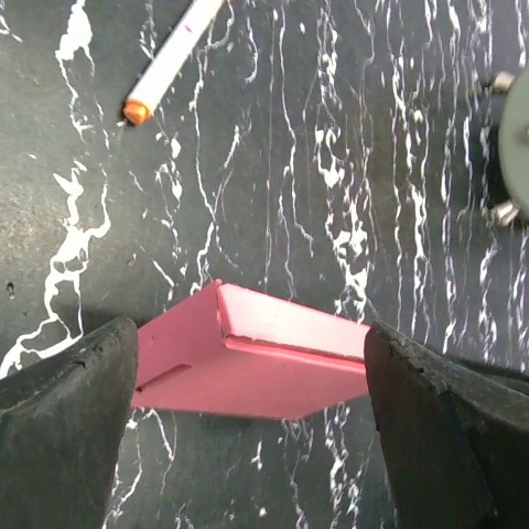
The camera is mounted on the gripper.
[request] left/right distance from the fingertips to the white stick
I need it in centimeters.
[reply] left: 5.0cm
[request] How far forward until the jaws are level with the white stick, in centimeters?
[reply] 12.7cm
